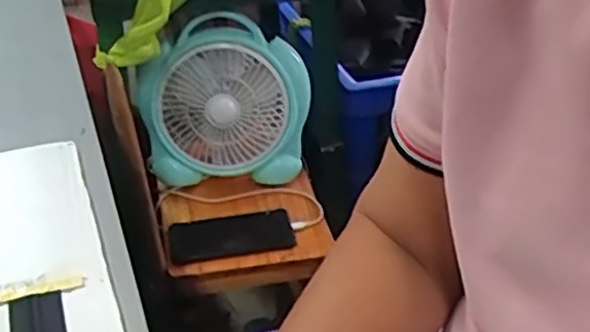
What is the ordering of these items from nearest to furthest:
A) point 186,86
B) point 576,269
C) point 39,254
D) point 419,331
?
point 576,269 → point 419,331 → point 39,254 → point 186,86

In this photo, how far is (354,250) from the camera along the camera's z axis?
0.401m

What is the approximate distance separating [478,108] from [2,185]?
41.3cm

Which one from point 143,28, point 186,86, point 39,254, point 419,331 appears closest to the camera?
point 419,331

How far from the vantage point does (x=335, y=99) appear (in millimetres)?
1084

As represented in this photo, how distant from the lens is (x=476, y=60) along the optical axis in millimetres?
292

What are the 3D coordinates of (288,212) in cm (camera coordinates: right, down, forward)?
(-1.0, 6.6, 100.6)

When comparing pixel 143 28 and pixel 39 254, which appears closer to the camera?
pixel 39 254

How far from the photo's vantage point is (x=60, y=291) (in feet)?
1.427

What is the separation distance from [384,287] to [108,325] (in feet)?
0.531

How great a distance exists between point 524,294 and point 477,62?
10.2 cm

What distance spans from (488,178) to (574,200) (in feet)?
0.136

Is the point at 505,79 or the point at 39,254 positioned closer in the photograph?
the point at 505,79

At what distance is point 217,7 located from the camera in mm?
913

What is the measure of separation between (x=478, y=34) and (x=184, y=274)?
686 mm

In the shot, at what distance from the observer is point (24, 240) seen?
23.40 inches

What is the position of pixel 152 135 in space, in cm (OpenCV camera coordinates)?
(-20.4, -4.4, 101.3)

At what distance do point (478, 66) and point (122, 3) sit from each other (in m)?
0.679

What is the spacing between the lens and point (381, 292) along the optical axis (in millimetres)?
376

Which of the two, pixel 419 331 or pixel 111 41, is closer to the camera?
pixel 419 331

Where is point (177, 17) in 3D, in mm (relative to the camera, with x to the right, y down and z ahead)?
(-151, -189, 908)

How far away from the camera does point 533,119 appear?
278 mm

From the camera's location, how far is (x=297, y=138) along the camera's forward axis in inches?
40.58
